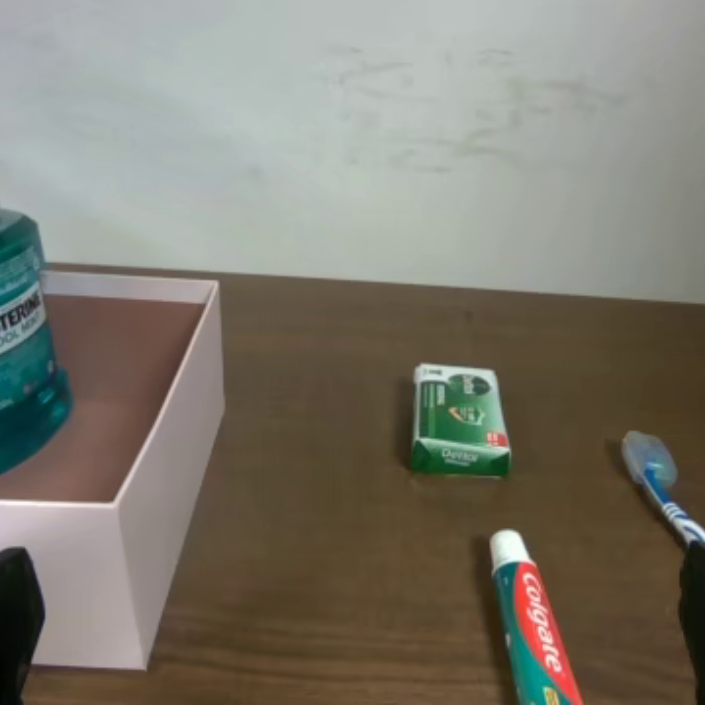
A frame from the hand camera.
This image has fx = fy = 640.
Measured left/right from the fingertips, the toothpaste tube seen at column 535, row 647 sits 3.0 in to the right.
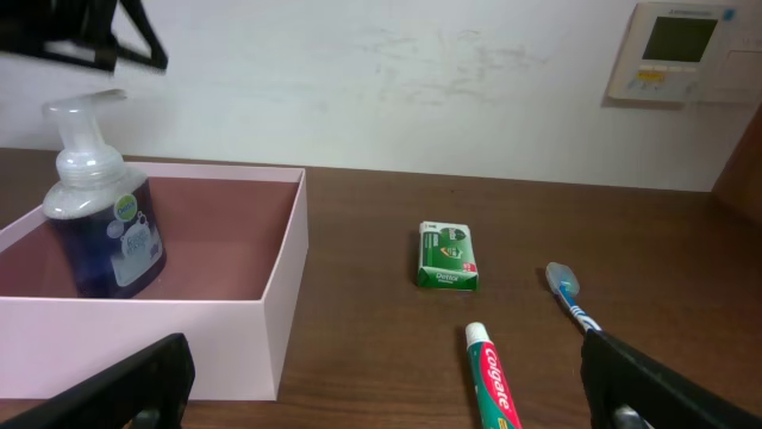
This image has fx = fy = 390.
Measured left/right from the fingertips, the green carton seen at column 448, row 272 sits 2.6 in to the right.
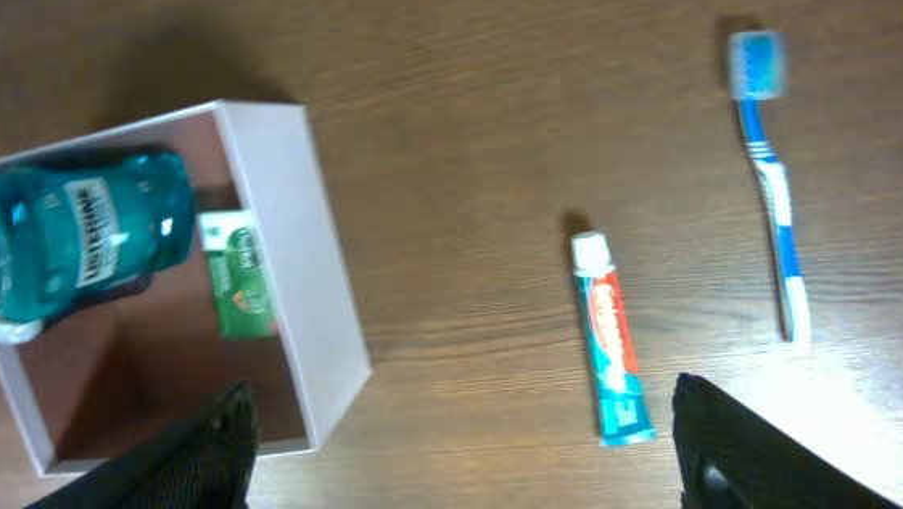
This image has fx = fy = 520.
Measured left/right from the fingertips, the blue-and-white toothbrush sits 6.4 in to the right.
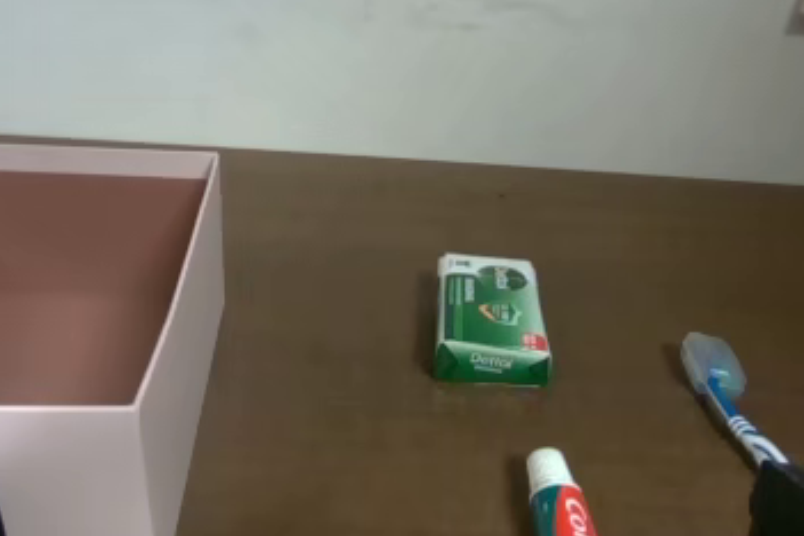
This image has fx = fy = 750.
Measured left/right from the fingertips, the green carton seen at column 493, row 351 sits 2.6 in to the right.
